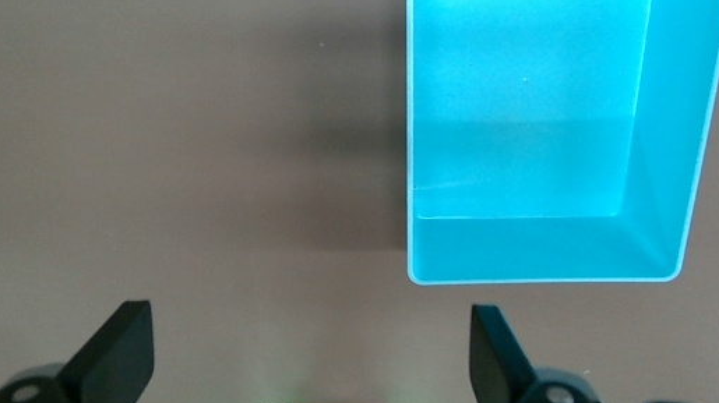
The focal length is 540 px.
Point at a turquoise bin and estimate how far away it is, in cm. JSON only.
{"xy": [570, 18], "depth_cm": 49.9}
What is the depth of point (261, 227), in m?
0.587
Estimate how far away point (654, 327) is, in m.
0.612
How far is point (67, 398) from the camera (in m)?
0.110
